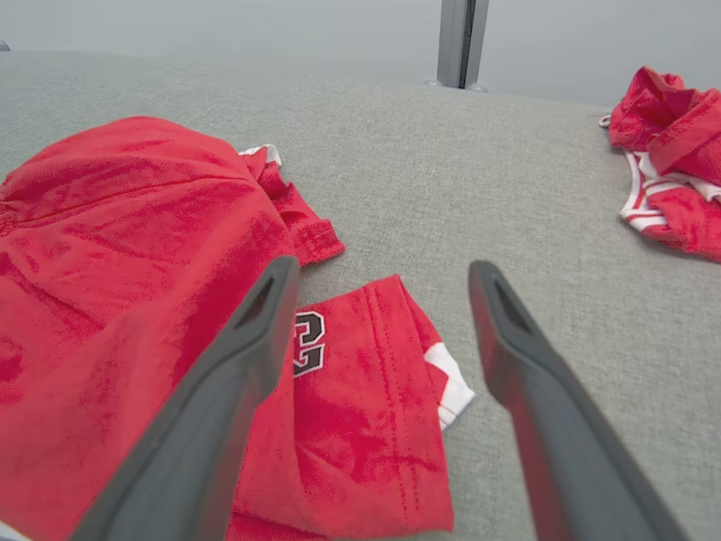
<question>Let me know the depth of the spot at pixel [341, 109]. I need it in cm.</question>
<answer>34.3</answer>
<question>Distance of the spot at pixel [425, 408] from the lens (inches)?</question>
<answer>6.3</answer>
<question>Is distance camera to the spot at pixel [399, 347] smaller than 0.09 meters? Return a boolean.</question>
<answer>False</answer>
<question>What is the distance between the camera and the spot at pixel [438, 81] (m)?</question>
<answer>0.646</answer>
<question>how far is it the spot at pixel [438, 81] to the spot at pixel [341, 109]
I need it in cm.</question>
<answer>36.8</answer>
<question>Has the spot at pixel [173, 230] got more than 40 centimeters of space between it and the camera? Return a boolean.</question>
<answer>False</answer>
